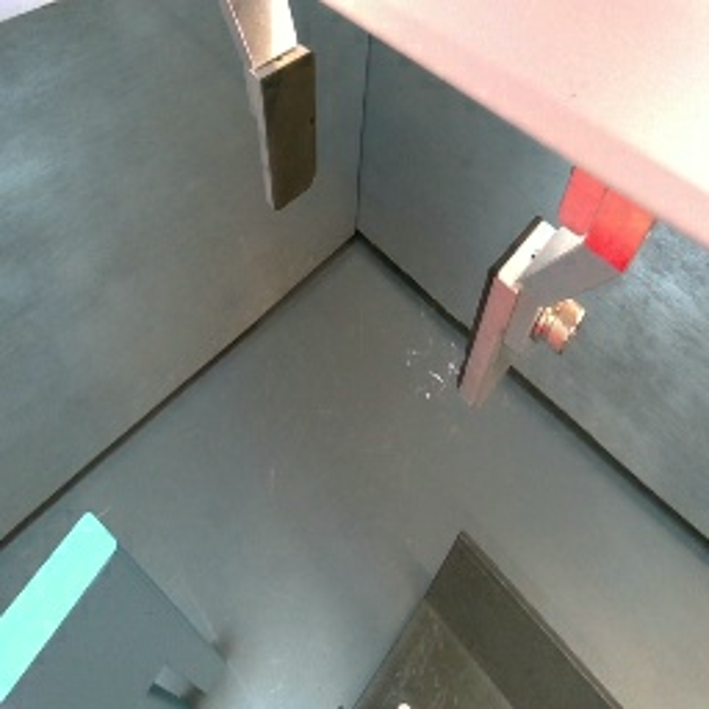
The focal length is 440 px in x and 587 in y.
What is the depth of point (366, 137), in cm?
41.2
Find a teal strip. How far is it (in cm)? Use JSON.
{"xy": [56, 605], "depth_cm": 12.3}
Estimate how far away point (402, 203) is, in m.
0.39
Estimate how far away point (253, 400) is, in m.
0.34
